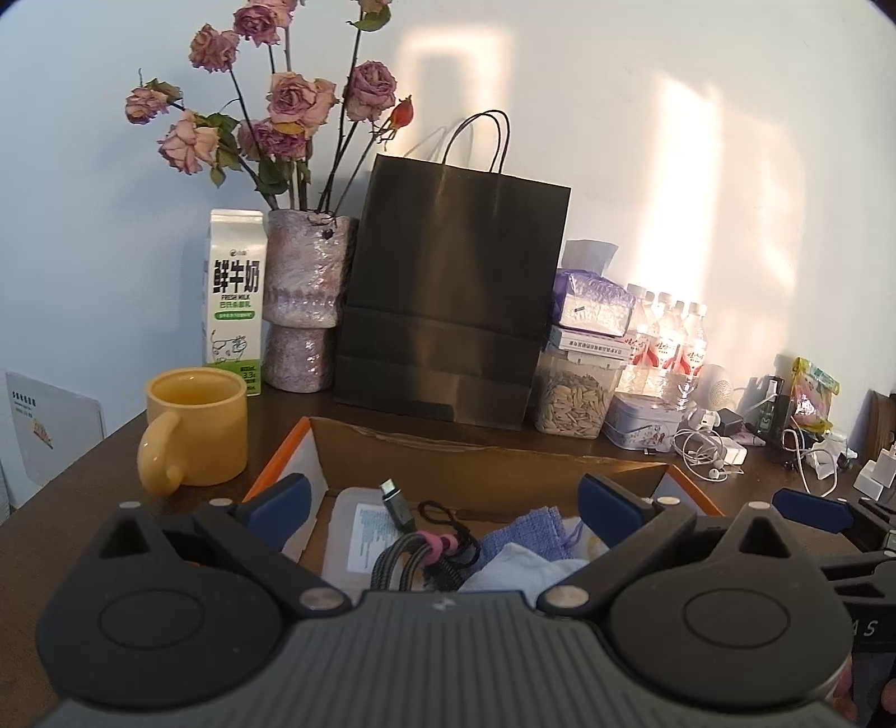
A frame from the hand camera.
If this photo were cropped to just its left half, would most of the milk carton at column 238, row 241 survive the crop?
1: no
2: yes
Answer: 2
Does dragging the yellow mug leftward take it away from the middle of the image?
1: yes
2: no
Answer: 1
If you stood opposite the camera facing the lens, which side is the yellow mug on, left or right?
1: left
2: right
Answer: 2
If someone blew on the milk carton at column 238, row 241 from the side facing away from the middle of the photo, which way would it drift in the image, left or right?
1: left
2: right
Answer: 2
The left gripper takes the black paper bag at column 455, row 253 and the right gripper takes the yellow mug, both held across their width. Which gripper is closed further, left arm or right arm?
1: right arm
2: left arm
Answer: 1
